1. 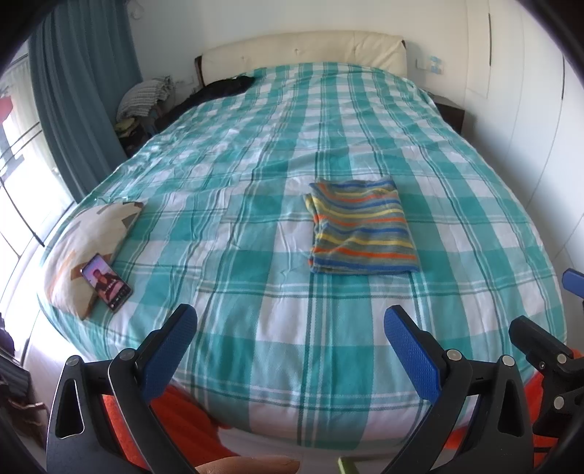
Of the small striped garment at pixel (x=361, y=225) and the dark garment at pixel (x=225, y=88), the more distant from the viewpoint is the dark garment.
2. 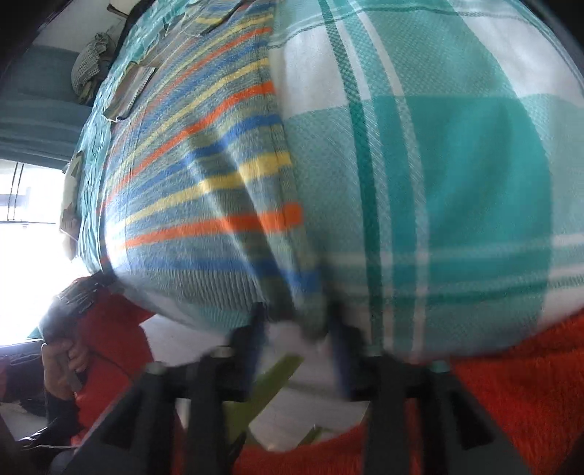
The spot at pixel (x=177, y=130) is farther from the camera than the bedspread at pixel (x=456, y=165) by 0.08 meters.
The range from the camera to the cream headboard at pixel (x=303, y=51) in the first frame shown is 1.21 meters.
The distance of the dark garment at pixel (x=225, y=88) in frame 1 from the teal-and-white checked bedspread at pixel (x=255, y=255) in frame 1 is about 1.51 meters.
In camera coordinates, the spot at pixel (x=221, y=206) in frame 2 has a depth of 0.13 meters.
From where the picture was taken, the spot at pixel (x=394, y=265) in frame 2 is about 0.09 meters away.
